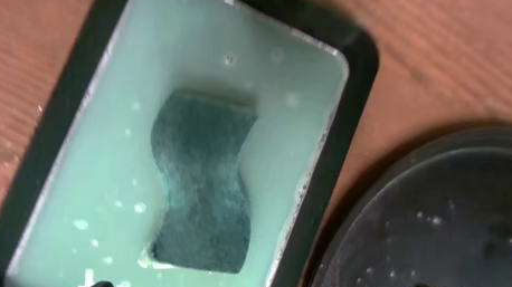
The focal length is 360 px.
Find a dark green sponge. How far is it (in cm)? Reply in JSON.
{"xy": [204, 124], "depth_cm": 23.8}
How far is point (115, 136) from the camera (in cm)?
25.3
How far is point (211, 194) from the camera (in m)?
0.241
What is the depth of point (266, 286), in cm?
27.5
